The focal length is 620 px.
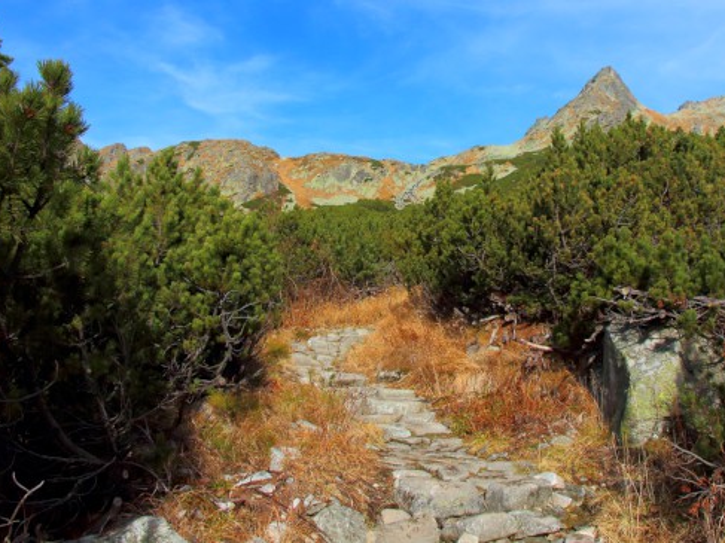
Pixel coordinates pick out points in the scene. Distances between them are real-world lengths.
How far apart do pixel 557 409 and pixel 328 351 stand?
3.78 metres

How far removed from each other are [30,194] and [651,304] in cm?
401

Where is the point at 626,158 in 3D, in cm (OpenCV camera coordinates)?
(340, -146, 779)

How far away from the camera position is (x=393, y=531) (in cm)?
375

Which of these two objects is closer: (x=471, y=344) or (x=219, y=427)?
(x=219, y=427)

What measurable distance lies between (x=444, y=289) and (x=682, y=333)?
12.7 ft

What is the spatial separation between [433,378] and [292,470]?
274cm

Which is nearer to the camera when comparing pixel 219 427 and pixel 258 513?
pixel 258 513

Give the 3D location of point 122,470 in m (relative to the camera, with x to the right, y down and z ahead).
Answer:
(-1.35, 1.12, 3.55)

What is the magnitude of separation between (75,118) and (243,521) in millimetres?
2370

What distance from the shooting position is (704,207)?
6.15 metres

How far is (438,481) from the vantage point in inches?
168

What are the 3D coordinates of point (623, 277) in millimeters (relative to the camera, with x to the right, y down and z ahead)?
(2026, 47, 4697)

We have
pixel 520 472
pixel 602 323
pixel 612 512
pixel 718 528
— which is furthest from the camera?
pixel 602 323

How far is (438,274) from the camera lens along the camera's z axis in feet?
25.3

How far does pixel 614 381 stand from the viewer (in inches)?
182

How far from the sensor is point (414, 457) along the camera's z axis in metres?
4.82

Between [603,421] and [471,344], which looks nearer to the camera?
[603,421]

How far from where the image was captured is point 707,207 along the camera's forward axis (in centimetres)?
611

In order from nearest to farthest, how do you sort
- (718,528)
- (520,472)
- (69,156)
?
1. (69,156)
2. (718,528)
3. (520,472)

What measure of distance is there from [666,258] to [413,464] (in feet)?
7.83

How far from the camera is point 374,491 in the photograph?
4.15m

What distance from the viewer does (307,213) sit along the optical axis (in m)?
14.1
